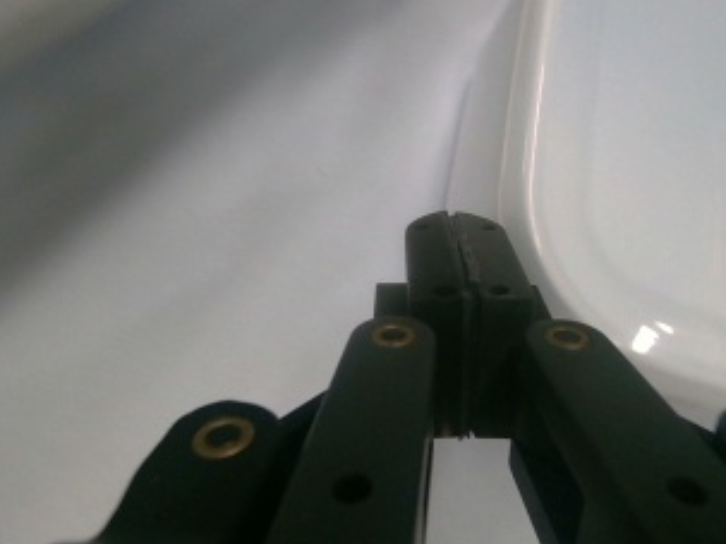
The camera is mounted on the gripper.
the spot at pixel (626, 310) distance to camera:
147 mm
the spot at pixel (394, 166) z distance from camera:
157 mm
front-most of the spot at pixel (195, 34), the spot at pixel (449, 420):
the spot at pixel (449, 420)
the spot at pixel (410, 75) compared to the spot at pixel (525, 521), nearer:
the spot at pixel (525, 521)
range to the spot at pixel (257, 190):
146 mm
